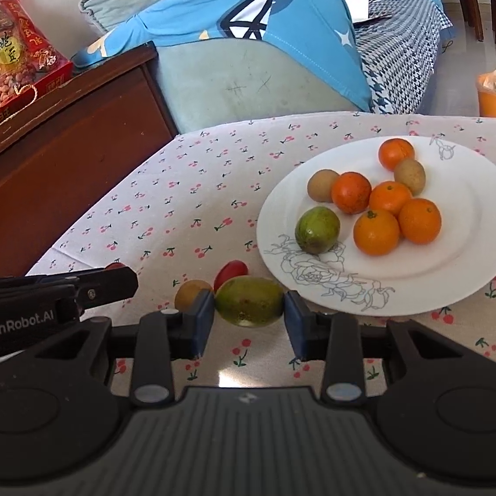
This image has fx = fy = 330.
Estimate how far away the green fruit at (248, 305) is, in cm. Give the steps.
Real size ≈ 2.2 cm
Edge pixels: (247, 327), (250, 275)
Size in the image = √((250 - 247)² + (327 - 275)²) = 52 px
Distance = focal length × real size / size in the image = 330 × 2.2 / 52 = 14.0 cm
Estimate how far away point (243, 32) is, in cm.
36.5
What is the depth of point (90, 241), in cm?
34.5
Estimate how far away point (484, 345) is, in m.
0.129
